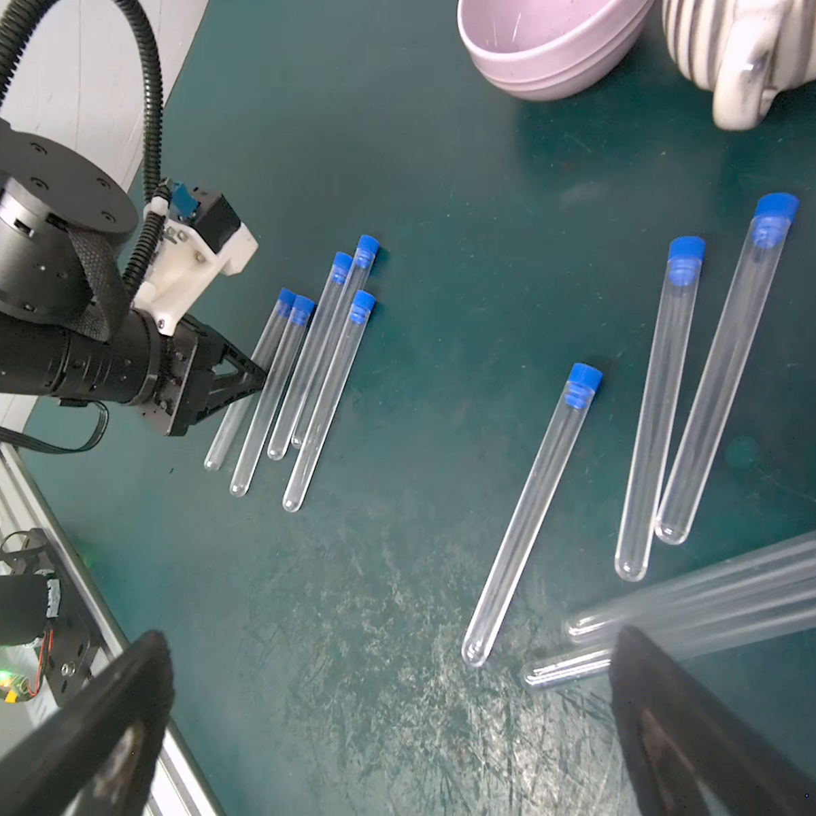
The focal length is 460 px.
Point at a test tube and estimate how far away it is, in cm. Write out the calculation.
Position in the image: (751, 281)
Opposite edges: (665, 541), (781, 193)
Size in the image = sqrt((781 - 665)**2 + (541 - 193)**2) = 367 px
Physical size ~ 16.9 cm
Distance from the camera = focal length * physical size / size in the image = 460 * 16.9 / 367 = 21.2 cm
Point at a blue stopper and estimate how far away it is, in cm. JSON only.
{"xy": [362, 304], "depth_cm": 35.2}
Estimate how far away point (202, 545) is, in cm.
38.7
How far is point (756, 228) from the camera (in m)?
0.228
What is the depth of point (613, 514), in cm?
23.5
